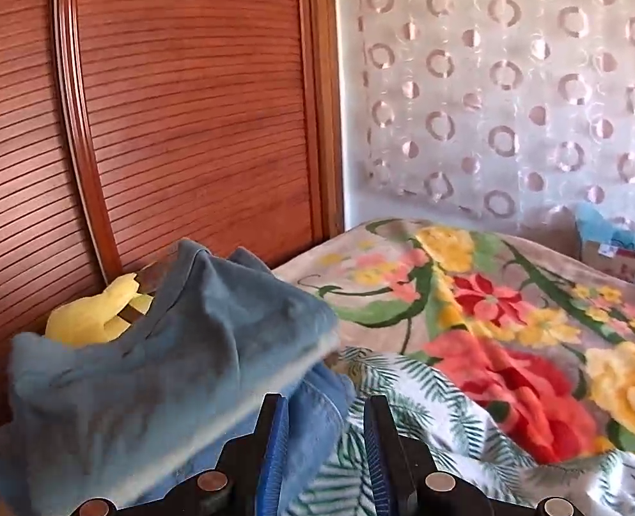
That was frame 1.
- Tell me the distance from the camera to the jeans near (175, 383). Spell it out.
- twenty-four centimetres
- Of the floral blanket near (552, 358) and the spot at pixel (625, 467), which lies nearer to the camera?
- the spot at pixel (625, 467)
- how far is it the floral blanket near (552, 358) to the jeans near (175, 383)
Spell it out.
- eighty centimetres
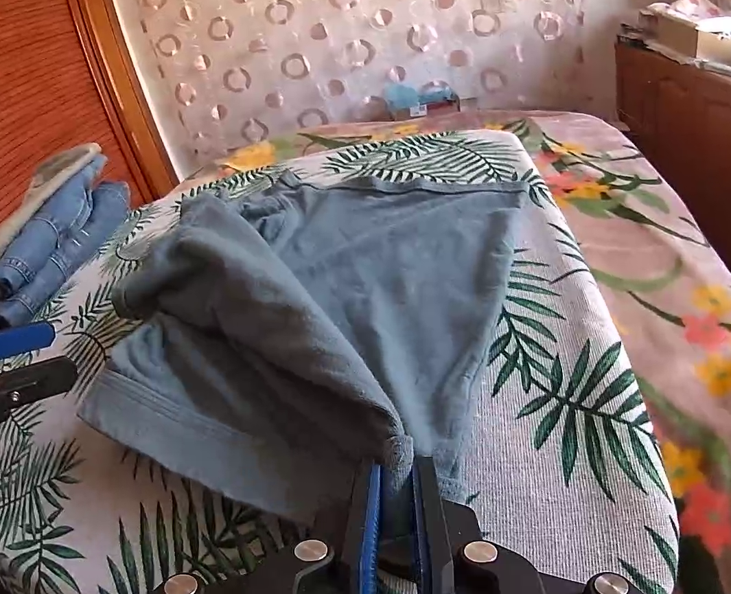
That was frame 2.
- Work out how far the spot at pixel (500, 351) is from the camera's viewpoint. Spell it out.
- eighteen centimetres
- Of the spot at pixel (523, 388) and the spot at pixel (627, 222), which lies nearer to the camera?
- the spot at pixel (523, 388)
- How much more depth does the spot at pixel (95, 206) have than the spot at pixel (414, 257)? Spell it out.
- twenty-four centimetres
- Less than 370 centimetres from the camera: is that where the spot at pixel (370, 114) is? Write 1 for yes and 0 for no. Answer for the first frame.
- 1
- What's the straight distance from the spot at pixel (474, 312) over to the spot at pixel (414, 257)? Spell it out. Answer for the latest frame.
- six centimetres
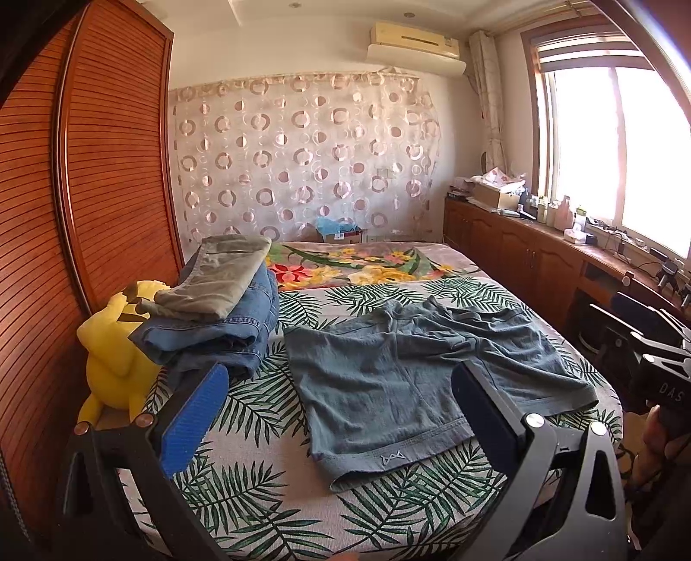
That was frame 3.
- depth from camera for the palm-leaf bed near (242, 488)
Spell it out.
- nineteen centimetres
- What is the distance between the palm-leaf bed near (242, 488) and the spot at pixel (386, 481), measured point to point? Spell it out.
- thirteen centimetres
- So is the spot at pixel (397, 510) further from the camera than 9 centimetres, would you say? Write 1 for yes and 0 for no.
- 1
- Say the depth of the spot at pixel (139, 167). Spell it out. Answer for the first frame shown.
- seventy-seven centimetres
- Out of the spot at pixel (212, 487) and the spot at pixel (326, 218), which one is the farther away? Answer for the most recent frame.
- the spot at pixel (326, 218)
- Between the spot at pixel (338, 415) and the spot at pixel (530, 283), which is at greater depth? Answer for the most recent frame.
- the spot at pixel (530, 283)
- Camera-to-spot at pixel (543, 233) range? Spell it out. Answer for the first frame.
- one hundred sixty-five centimetres
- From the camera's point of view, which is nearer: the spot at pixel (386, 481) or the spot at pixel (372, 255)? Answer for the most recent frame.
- the spot at pixel (386, 481)
